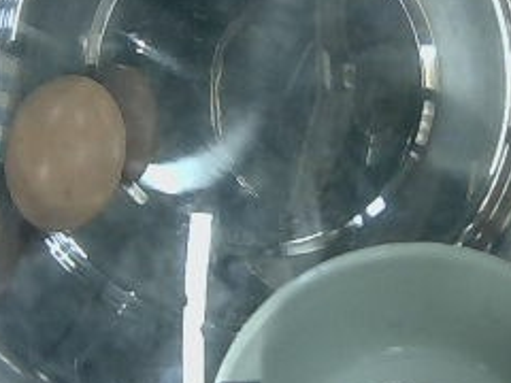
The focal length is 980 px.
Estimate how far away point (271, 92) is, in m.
0.28
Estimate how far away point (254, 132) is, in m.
0.29
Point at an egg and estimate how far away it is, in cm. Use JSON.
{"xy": [67, 135], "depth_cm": 25.2}
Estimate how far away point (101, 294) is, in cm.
25.8
